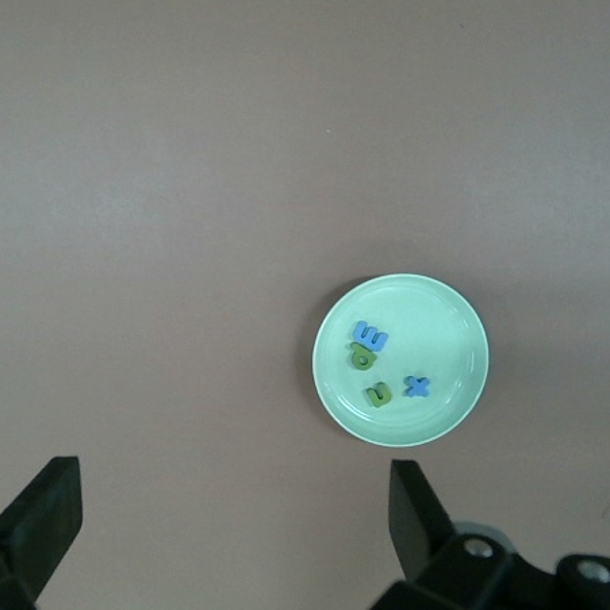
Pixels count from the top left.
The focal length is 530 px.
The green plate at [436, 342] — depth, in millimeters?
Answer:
610 millimeters
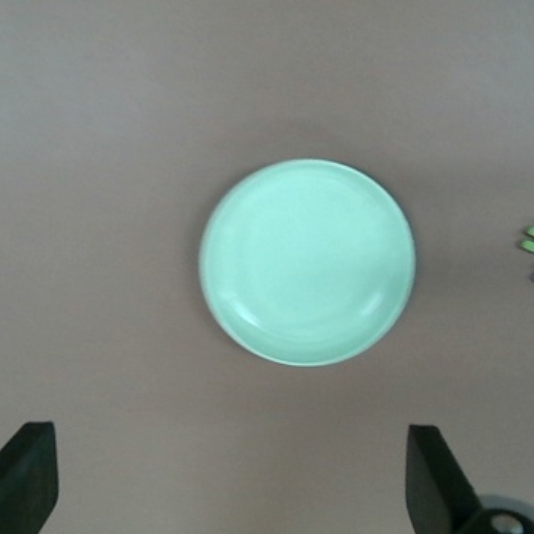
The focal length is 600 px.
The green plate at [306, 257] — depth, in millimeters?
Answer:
582 millimeters
